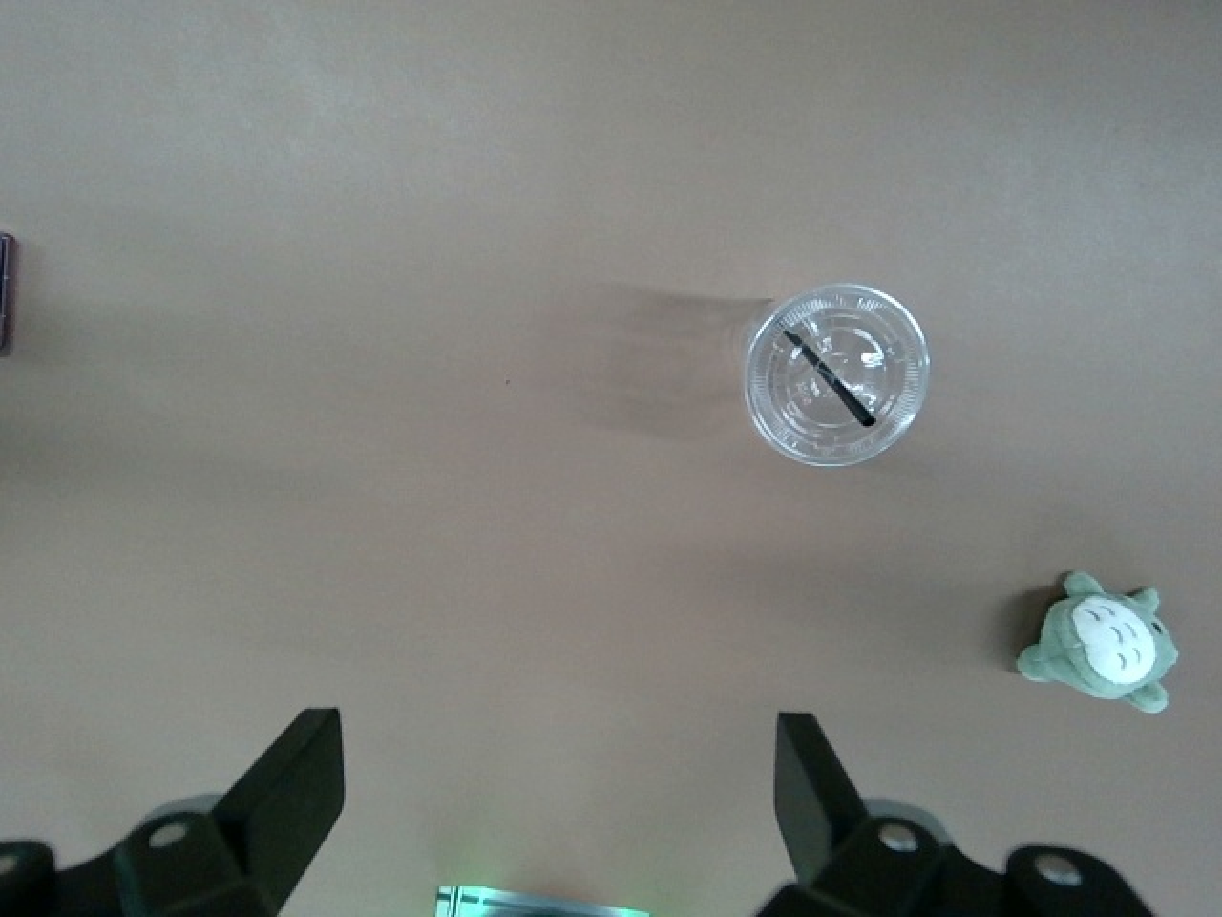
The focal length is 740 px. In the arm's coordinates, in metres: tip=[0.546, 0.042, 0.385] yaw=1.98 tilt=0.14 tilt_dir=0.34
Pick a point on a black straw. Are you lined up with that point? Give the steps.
Black straw: pixel (860, 409)
Going straight down, the gripper lands at: (600, 408)
Gap right in the image ≈ 0.130 m
Gap up in the image ≈ 0.031 m
Image right, in the arm's axes = (cos(yaw), sin(yaw)) = (cos(1.98), sin(1.98)) = (-0.398, 0.917)
Image up, in the arm's axes = (-sin(yaw), cos(yaw)) = (-0.917, -0.398)
Move = gap right × image right + gap up × image up = 0.130 × (-0.398, 0.917) + 0.031 × (-0.917, -0.398) = (-0.080, 0.107) m
Goal = tip + move = (0.546, 0.042) + (-0.080, 0.107) = (0.466, 0.149) m
Length of the move = √((-0.080)² + 0.107²) = 0.134 m
Lined up (within 0.02 m)? 0.134 ≥ 0.02, so no
